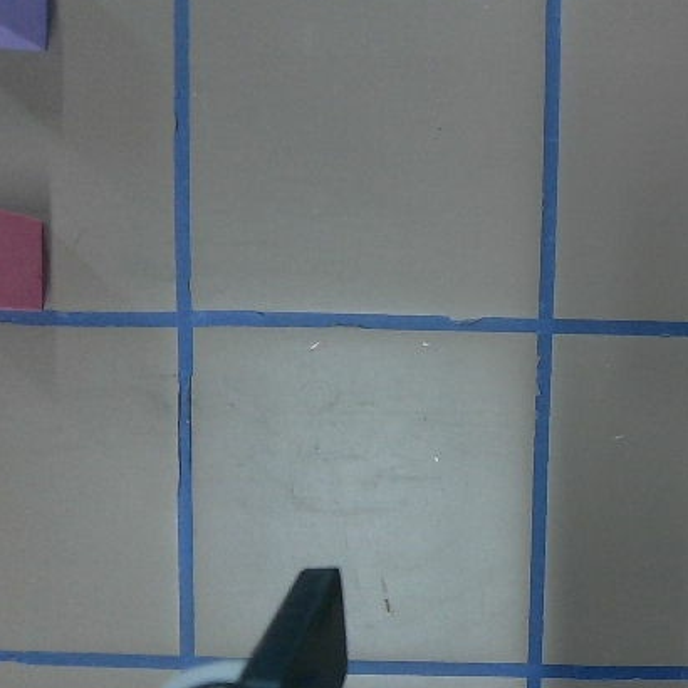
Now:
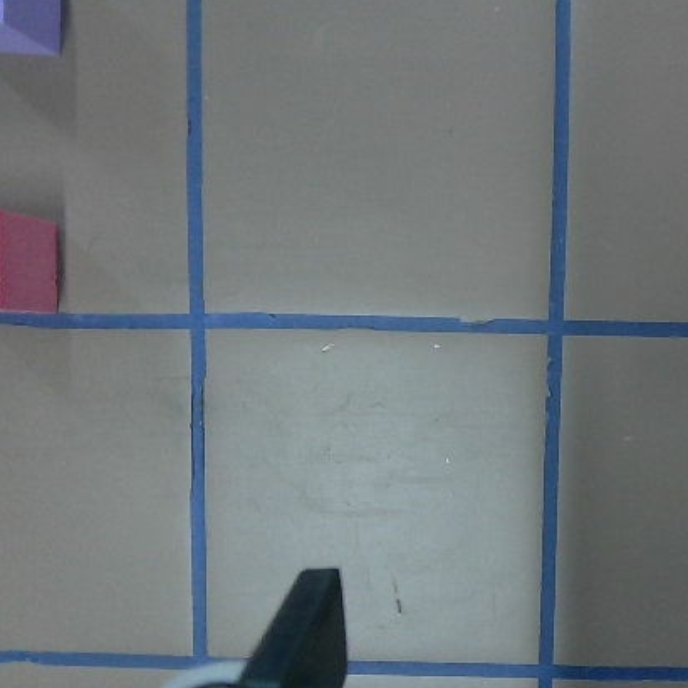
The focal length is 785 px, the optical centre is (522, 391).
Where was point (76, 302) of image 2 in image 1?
[61, 300]
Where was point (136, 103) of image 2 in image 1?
[123, 99]
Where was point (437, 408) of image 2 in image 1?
[426, 407]
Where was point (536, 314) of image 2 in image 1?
[525, 313]
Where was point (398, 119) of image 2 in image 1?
[387, 117]
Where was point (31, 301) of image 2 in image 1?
[16, 298]
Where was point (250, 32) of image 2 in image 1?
[238, 28]
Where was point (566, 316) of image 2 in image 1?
[556, 314]
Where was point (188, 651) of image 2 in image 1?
[175, 651]
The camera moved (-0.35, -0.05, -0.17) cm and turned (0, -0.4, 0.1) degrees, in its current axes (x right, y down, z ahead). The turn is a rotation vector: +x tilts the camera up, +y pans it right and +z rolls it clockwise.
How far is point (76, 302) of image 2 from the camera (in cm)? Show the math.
Match in image 1: (61, 300)
Lens distortion: small
Corrected for the turn = (61, 300) rotated by (0, 0.4, -0.1) degrees = (68, 301)
Disparity in x = 68 − 76 = -8 px, too small to triangulate
Depth by eye ≈ 52.3 cm
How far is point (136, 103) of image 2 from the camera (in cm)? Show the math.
Match in image 1: (123, 99)
Lens distortion: small
Corrected for the turn = (123, 99) rotated by (0, 0.4, -0.1) degrees = (129, 101)
Disparity in x = 129 − 136 = -7 px, too small to triangulate
Depth by eye ≈ 51.1 cm
